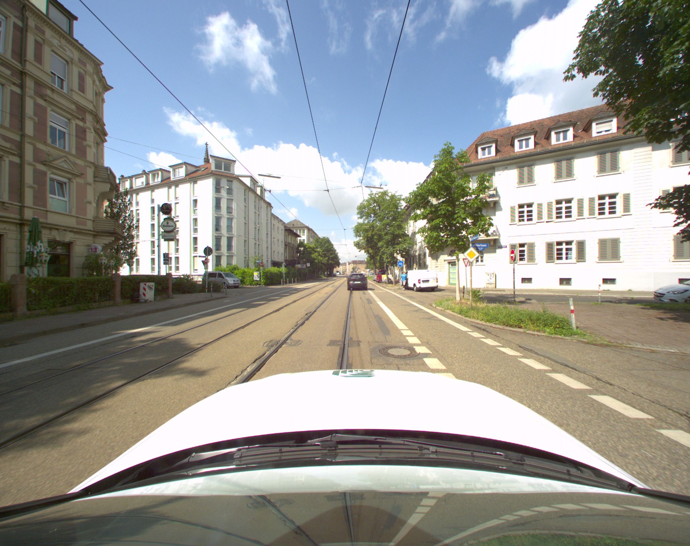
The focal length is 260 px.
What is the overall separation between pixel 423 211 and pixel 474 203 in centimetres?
212

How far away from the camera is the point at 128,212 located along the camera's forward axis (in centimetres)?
2708

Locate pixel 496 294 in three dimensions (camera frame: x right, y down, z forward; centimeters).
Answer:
(982, 155, 1733)

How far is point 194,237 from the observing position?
37049mm

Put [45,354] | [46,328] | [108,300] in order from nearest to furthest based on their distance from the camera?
[45,354] < [46,328] < [108,300]

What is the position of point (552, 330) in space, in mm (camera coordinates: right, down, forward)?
(5181, 1492, 6587)

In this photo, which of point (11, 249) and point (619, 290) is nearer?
point (11, 249)

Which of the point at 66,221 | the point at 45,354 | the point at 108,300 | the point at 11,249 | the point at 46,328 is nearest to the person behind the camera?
the point at 45,354

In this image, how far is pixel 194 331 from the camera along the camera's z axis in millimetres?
6994

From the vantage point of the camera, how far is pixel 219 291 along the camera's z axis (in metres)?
23.2

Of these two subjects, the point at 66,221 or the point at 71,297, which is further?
the point at 66,221

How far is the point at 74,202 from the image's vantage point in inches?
624

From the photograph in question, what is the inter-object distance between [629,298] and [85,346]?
22580 millimetres

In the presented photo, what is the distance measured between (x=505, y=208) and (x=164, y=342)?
2521cm

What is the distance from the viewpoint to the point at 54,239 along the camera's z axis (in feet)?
48.4

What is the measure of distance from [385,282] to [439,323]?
28.7 meters

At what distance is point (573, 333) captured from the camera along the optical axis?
6.39 meters

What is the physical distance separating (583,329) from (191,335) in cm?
984

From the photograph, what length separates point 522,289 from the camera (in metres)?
20.3

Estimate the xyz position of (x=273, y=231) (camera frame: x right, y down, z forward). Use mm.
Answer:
(-16333, -8515, 55439)

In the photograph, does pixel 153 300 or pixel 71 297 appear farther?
pixel 153 300

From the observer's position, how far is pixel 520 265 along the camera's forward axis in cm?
2192

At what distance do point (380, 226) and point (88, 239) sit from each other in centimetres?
2455
